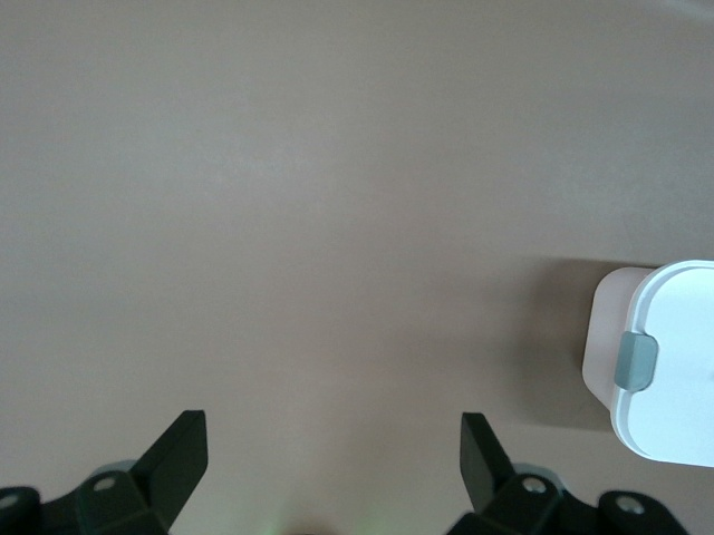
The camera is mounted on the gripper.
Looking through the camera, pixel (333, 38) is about 59.3 cm away.
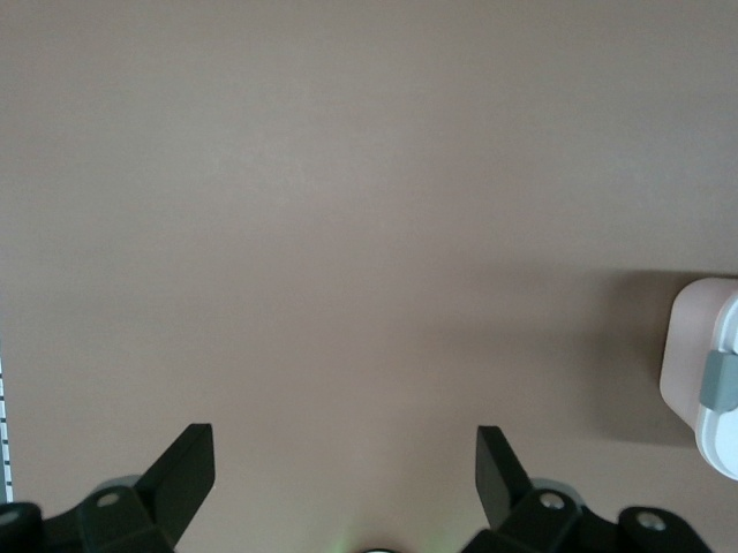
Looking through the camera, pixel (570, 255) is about 62.5 cm away.
